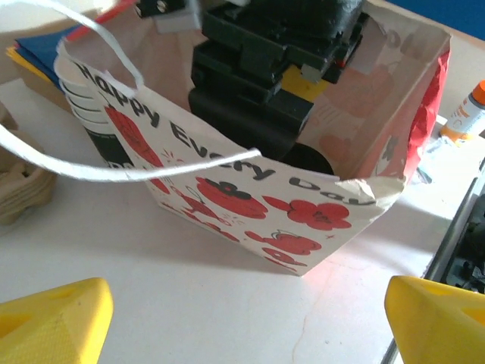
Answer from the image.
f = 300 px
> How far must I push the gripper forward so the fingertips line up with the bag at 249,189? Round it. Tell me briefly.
About 12 cm, forward only.
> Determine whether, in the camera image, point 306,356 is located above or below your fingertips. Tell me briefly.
Point 306,356 appears below the fingertips in the camera image.
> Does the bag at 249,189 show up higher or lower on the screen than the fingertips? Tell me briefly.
The bag at 249,189 is higher in the frame.
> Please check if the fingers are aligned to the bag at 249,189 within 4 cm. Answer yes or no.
yes
